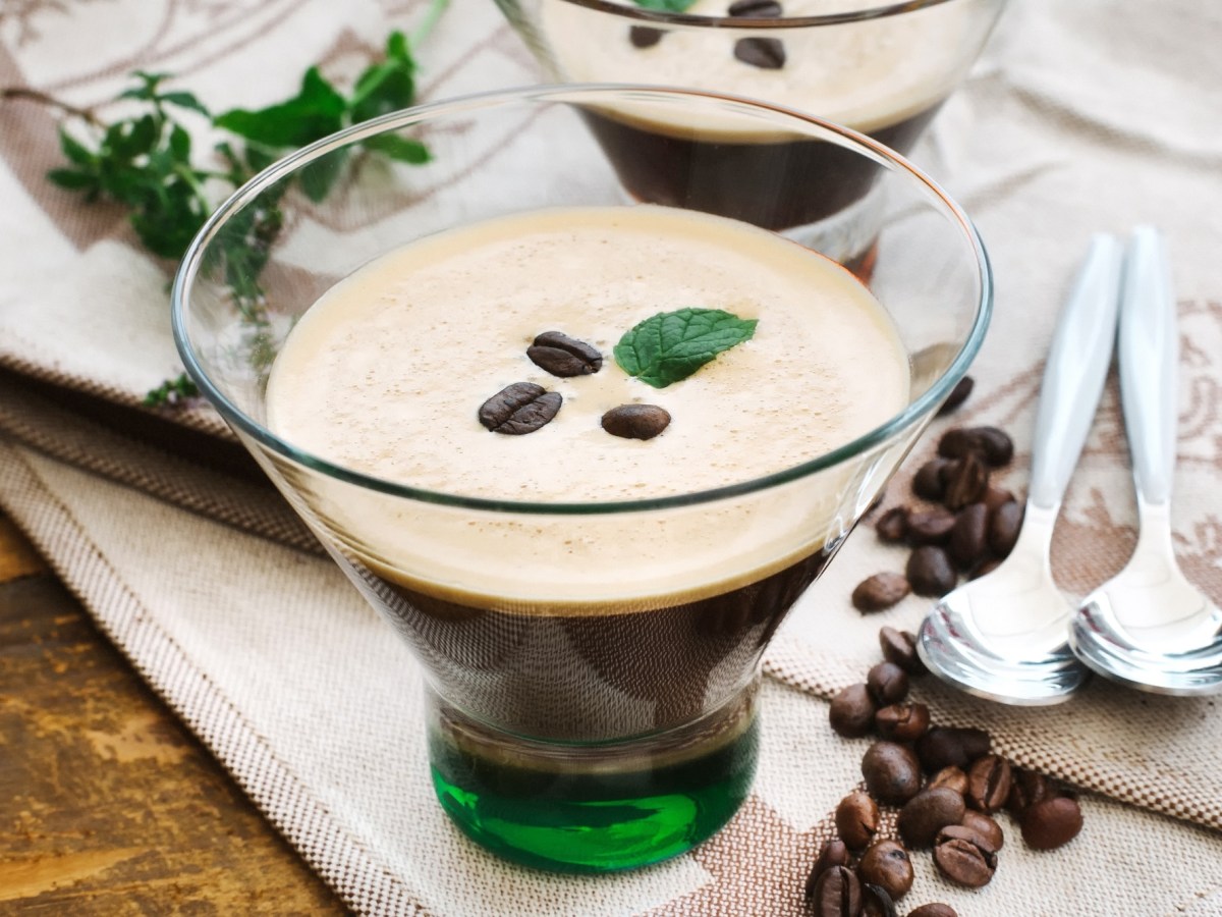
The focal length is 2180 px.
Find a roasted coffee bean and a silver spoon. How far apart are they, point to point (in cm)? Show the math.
Roasted coffee bean: at (519, 409), depth ~ 31.0 cm
Silver spoon: at (1024, 593), depth ~ 37.3 cm
Gap across the image ~ 8.9 cm
Depth gap = 37.3 - 31.0 = 6.3 cm
Straight-line distance = sqrt(gap across the image**2 + depth gap**2) = sqrt(8.9**2 + 6.3**2) = 10.9 cm
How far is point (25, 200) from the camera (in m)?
0.471
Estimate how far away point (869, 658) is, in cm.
37.1
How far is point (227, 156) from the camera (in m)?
0.470
